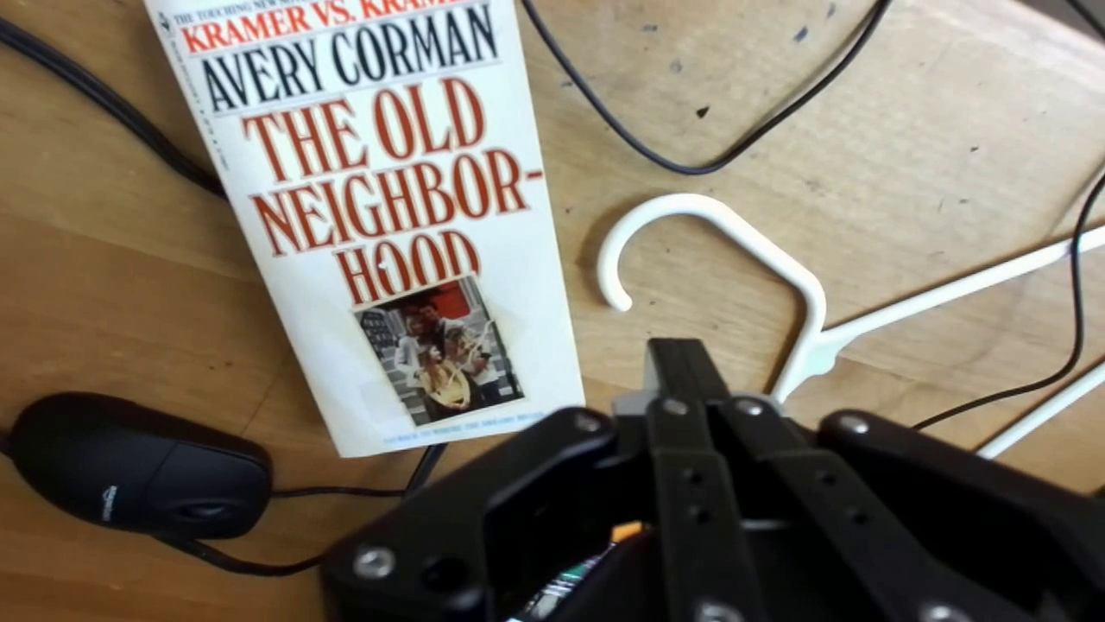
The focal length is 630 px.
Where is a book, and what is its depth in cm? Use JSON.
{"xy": [388, 216], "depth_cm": 21.9}
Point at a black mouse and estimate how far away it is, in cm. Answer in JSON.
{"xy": [143, 466], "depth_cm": 26.3}
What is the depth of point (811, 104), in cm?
23.0
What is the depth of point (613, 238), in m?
0.243
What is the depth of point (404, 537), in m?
0.090
